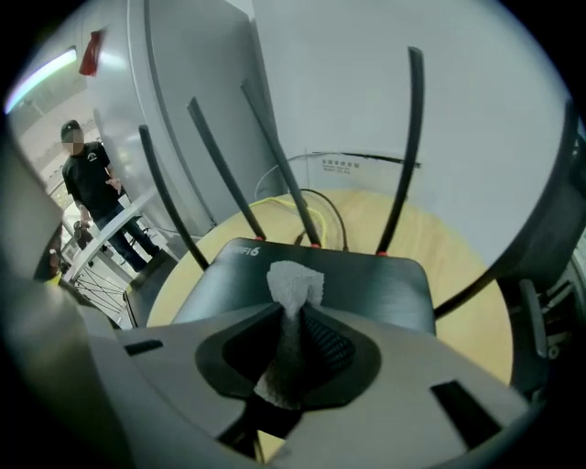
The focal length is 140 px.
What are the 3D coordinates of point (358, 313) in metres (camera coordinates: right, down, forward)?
(0.056, 0.069, 0.100)

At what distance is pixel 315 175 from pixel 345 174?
0.323 ft

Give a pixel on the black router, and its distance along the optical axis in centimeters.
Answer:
[375,288], 11.3 centimeters

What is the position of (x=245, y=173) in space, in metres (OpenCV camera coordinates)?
(-0.173, -0.218, 0.478)

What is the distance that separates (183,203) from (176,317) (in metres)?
0.259

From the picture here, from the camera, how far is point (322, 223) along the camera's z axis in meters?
0.244

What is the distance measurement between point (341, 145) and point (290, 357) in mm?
432

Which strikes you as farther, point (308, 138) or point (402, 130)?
point (308, 138)

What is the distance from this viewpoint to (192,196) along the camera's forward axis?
0.952ft

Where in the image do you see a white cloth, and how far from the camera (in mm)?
[294,280], 108 mm

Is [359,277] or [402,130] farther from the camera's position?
[402,130]

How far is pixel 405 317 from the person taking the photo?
87 millimetres

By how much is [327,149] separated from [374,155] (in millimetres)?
130

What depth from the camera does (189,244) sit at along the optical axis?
14.5 centimetres

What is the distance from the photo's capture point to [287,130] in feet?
1.187

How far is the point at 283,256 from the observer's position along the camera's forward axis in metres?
0.160

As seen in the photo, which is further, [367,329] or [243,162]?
[243,162]

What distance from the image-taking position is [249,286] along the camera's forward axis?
136mm

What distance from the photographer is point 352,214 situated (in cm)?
27.2
